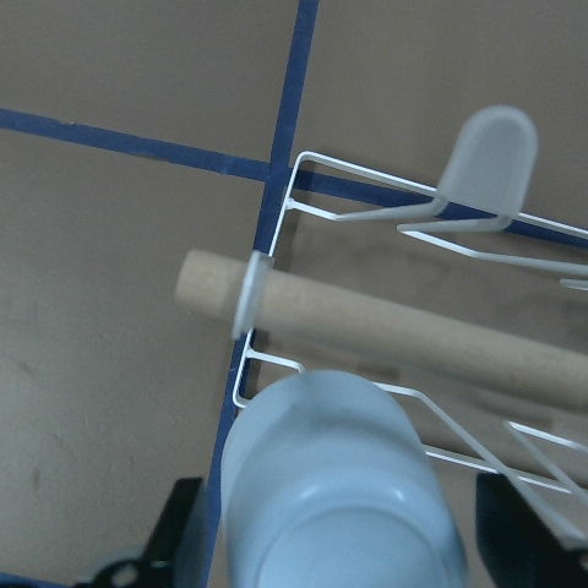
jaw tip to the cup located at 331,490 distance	20 mm
